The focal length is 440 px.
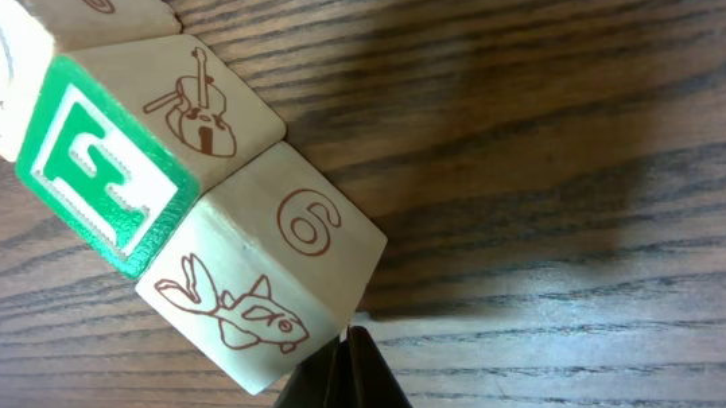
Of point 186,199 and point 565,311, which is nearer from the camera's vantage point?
point 186,199

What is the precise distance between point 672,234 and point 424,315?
0.164 ft

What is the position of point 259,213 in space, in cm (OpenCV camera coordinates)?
(-1.7, 0.1, 7.0)

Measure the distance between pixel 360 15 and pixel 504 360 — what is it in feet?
0.259

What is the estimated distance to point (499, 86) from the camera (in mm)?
76

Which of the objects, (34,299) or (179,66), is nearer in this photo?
(179,66)

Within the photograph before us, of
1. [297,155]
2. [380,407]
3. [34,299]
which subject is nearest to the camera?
[380,407]

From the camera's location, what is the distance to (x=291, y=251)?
6.9 centimetres

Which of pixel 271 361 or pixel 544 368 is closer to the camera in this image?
pixel 271 361

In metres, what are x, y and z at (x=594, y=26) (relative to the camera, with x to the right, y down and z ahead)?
(0.036, -0.028, 0.068)

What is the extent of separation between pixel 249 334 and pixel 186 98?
4.1cm

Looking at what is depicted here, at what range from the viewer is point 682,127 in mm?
70

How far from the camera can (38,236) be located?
0.431 ft

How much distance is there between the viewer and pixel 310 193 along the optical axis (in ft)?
0.274

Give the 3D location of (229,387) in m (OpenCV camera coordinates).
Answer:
(-0.041, 0.056, 0.134)

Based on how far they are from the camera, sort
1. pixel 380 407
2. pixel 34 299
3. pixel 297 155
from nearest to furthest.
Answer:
pixel 380 407
pixel 297 155
pixel 34 299

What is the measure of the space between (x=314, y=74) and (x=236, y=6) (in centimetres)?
2.0

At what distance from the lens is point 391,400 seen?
0.063 metres

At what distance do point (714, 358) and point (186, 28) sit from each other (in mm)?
121

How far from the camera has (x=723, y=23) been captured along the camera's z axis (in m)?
0.064

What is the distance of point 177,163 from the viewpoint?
62 mm

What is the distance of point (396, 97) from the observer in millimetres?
81

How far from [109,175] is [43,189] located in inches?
0.62
